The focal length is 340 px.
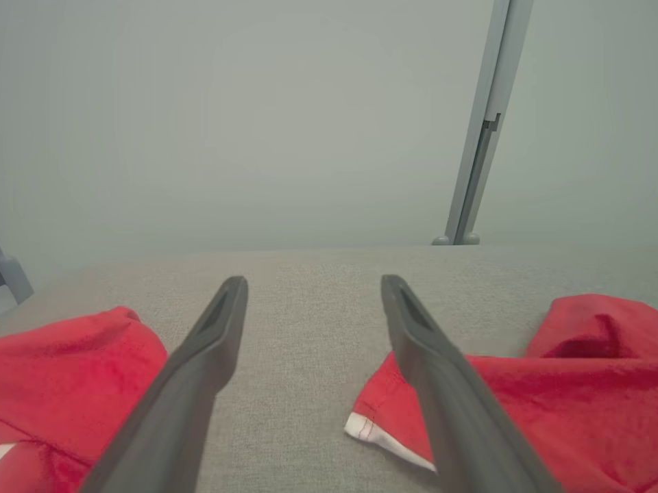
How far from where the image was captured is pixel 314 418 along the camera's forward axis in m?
0.22

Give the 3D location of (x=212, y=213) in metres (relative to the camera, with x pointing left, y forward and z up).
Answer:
(0.242, 0.694, 0.068)

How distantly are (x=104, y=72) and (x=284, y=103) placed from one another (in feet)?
1.01

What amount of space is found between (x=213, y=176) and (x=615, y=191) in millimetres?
904

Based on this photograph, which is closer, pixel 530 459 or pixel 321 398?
pixel 530 459

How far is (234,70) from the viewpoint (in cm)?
59.0

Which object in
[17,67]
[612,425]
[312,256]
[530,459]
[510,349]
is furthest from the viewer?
[17,67]

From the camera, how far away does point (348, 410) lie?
231 mm

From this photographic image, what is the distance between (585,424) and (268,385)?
211mm

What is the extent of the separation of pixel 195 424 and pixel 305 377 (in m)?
0.20

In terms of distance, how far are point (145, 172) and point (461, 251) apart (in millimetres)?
585

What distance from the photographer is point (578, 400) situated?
8.40 inches

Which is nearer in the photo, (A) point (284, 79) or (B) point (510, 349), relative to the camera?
(B) point (510, 349)

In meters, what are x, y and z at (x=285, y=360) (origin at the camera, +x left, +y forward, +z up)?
(0.035, 0.268, -0.093)

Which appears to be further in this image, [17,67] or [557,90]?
[557,90]

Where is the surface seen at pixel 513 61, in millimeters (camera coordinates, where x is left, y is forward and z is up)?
(-349, 645, 351)

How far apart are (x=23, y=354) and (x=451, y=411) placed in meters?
0.26

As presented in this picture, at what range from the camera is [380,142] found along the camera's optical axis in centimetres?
67.5

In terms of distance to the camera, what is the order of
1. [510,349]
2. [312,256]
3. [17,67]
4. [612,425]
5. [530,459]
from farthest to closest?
[17,67]
[312,256]
[510,349]
[612,425]
[530,459]

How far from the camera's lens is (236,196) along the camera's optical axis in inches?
26.97

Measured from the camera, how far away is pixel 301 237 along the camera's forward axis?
744 millimetres

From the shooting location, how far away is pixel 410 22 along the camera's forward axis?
1.938 feet

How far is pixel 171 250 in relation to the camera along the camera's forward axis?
0.71 m
